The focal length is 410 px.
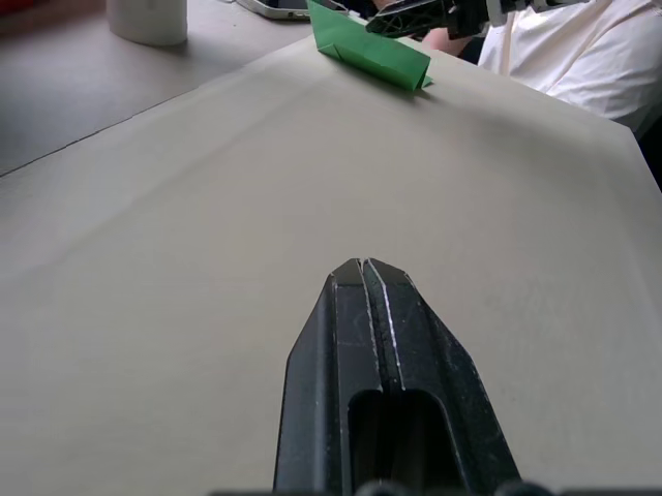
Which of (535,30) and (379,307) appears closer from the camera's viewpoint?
(379,307)

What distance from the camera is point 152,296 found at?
0.17 m

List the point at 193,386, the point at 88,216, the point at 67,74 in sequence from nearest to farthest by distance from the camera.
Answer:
the point at 193,386
the point at 88,216
the point at 67,74

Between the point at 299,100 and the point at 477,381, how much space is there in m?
0.30

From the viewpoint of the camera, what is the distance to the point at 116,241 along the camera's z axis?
0.598 feet

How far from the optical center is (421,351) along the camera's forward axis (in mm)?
63

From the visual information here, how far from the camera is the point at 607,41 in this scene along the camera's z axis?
2.314ft

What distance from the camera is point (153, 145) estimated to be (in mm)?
238

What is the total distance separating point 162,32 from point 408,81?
0.22 meters

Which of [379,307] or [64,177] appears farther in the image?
[64,177]

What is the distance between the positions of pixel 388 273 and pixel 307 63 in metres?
0.36

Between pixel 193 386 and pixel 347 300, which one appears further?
pixel 193 386

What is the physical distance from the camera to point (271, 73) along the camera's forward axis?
350mm

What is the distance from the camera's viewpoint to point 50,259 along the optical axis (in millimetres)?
168

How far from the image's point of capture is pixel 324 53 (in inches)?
16.55

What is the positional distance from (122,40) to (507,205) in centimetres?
33.2

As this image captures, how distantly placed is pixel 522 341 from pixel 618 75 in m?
0.72

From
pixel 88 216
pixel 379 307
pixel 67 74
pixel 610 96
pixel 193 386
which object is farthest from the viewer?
pixel 610 96

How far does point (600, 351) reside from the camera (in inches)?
8.18

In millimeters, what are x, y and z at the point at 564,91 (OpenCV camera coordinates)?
(436, -290, 754)

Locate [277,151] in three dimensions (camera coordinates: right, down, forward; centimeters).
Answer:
(-3.4, -6.1, 26.3)

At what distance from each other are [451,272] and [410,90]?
0.820ft

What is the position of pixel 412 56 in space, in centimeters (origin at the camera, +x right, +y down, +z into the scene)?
(7.7, -18.1, 38.5)
